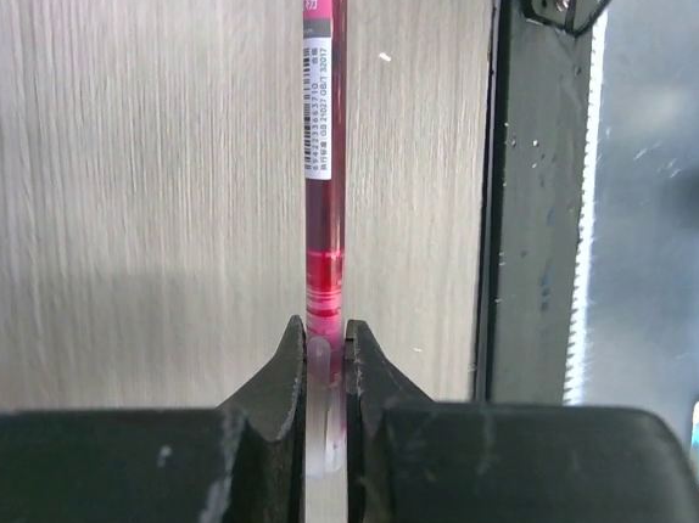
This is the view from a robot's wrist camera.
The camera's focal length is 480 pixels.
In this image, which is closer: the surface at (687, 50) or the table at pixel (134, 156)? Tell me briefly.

The table at pixel (134, 156).

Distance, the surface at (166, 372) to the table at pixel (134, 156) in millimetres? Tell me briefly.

Best guess: 106 millimetres.

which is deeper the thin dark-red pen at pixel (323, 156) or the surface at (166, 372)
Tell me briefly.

The surface at (166, 372) is further.

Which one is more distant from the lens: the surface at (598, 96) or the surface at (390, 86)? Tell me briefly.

the surface at (598, 96)

